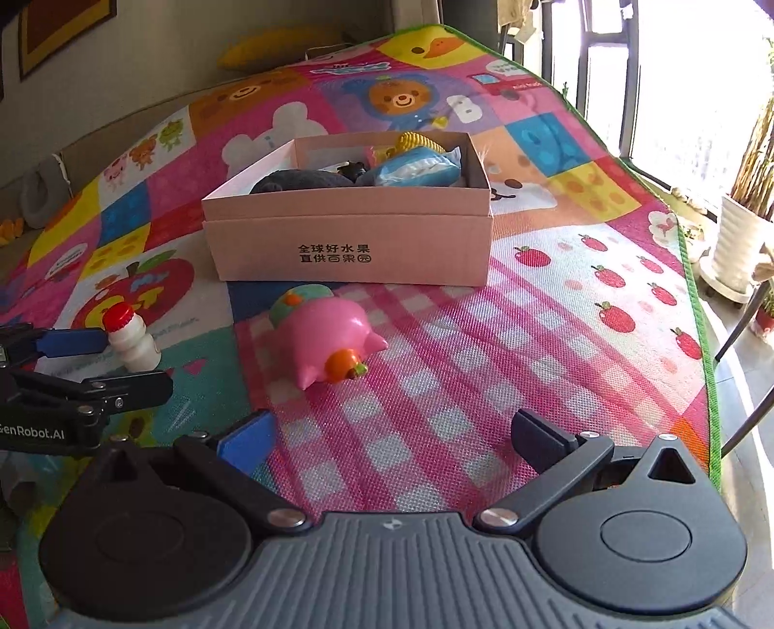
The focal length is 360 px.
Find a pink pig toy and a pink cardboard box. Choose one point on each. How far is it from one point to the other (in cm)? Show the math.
Pink pig toy: pixel (323, 335), depth ≈ 16.0 cm
Pink cardboard box: pixel (361, 232), depth ≈ 22.1 cm
Gap across the image ≈ 6.4 cm
Depth gap = 22.1 − 16.0 = 6.1 cm
Total distance = √(gap across the image² + depth gap²) = √(6.4² + 6.1²) = 8.8 cm
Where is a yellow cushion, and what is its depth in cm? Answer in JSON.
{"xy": [275, 47], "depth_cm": 80.0}
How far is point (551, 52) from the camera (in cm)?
239.2
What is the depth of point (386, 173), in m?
0.24
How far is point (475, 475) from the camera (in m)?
0.14
